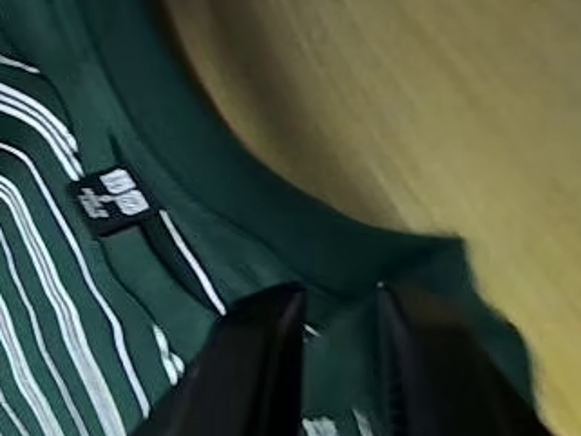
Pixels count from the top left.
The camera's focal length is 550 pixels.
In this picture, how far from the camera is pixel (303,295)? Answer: 8.9 cm
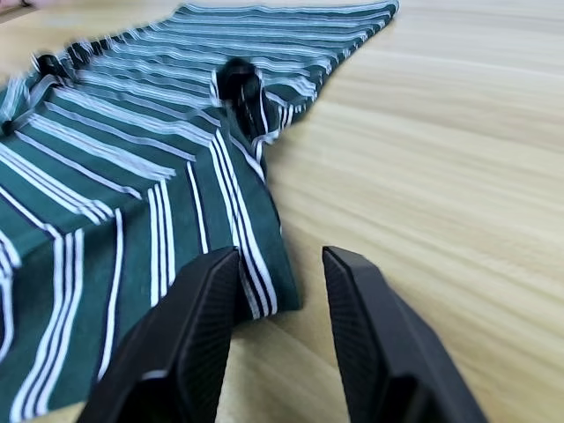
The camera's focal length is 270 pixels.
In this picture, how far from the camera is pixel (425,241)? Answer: 11.2 cm
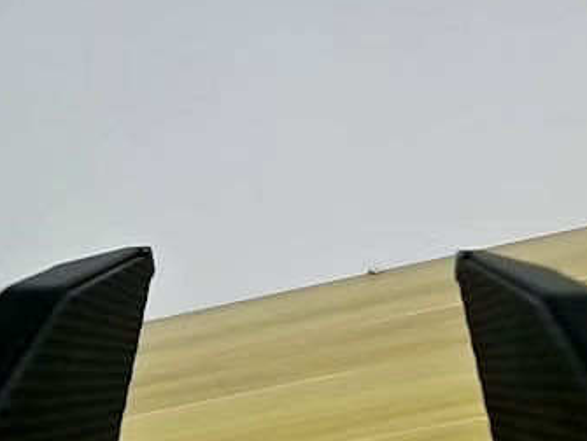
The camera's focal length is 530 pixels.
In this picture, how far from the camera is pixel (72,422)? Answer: 7.1 cm
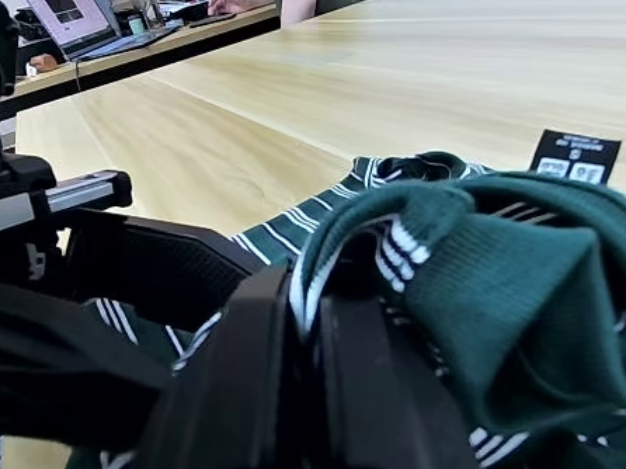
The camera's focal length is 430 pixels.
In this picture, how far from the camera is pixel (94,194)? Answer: 14.0 cm
